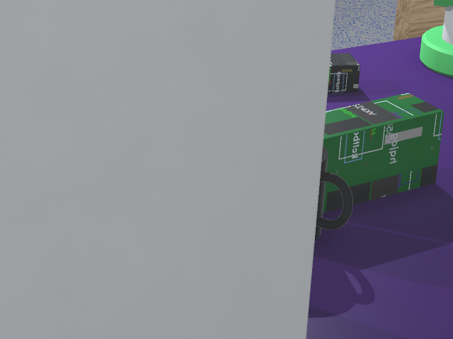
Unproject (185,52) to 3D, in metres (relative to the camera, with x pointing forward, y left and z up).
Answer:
(1.028, 0.029, 0.081)

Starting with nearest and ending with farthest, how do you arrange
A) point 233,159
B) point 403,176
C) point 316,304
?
point 233,159, point 316,304, point 403,176

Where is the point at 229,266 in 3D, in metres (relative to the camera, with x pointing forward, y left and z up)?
(1.123, -0.002, -0.073)

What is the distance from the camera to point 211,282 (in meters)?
1.121

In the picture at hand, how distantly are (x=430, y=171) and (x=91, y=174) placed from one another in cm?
68.7

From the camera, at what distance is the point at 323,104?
43.43 inches

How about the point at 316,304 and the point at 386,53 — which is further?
the point at 386,53

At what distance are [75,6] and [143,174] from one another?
142mm

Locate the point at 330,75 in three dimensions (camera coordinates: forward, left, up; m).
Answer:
(1.869, -0.131, 0.118)

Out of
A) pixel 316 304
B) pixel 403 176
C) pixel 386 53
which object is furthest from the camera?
pixel 386 53

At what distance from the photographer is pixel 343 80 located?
6.157 feet

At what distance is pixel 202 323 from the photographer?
44.58 inches

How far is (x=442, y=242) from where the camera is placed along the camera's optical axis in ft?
5.000

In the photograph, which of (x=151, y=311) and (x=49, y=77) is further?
(x=151, y=311)

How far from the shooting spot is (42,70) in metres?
0.981

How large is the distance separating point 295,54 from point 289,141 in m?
0.069

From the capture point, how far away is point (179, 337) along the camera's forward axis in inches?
44.39

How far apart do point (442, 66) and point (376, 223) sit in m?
0.459

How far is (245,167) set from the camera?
43.01 inches

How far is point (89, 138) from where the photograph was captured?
101.9 cm

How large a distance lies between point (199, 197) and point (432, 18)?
2605mm

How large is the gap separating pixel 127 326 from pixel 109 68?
0.208 m

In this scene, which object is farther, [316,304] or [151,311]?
[316,304]
